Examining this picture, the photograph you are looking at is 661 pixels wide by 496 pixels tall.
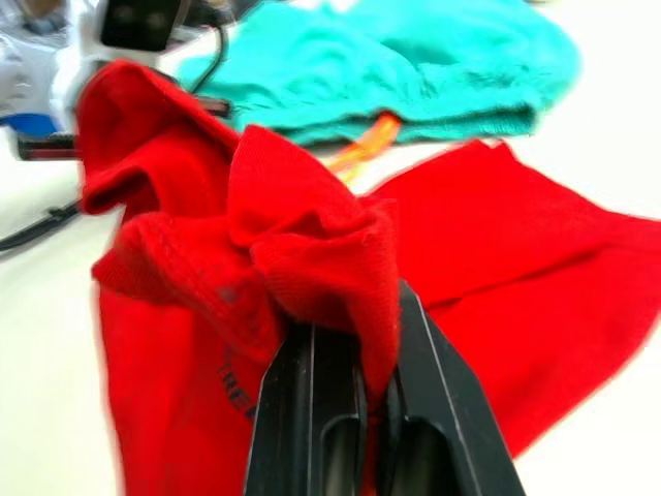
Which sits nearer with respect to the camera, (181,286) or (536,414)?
(181,286)

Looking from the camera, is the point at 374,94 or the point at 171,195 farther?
the point at 374,94

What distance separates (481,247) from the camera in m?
0.199

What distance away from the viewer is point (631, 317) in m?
0.163

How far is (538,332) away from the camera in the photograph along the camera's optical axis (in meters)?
0.165

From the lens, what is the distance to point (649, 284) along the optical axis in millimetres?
171

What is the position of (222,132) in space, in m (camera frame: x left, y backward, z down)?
(0.033, -0.123, -0.035)

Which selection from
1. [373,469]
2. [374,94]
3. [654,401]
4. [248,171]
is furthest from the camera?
[374,94]

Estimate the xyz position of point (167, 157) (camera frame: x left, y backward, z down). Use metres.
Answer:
(0.051, -0.126, -0.028)

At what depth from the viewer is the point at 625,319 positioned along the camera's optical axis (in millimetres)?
163

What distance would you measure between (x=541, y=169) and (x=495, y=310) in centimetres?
13.0

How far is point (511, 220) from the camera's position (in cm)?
21.0

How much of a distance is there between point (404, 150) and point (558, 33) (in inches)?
6.99

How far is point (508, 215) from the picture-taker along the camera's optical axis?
0.213m

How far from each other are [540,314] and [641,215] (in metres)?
0.095

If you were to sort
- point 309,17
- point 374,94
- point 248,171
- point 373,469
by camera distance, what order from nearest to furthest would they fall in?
point 373,469
point 248,171
point 374,94
point 309,17

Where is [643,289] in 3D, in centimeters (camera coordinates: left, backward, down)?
(-13.4, -17.0, 1.9)

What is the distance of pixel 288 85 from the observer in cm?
34.8

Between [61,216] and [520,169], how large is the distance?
365mm

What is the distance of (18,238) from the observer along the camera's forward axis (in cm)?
34.4

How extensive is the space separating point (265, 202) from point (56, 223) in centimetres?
34.6

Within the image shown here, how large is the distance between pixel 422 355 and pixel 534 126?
0.282 metres

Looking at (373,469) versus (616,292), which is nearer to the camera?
(373,469)
